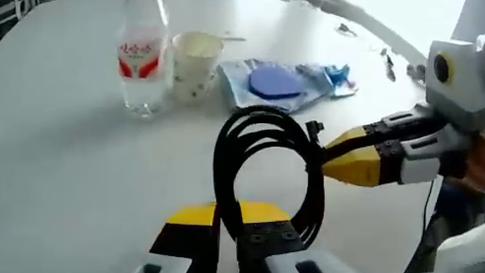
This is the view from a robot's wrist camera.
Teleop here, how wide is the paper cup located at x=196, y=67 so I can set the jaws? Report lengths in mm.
53 mm
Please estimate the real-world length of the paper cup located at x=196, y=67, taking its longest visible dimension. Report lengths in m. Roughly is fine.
Maybe 0.10 m.
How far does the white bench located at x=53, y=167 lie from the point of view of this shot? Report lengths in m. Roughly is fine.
Approximately 0.17 m.
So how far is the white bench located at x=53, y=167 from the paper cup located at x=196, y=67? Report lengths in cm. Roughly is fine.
Around 21 cm, point to point.
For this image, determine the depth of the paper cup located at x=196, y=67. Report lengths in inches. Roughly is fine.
Close to 9 in.
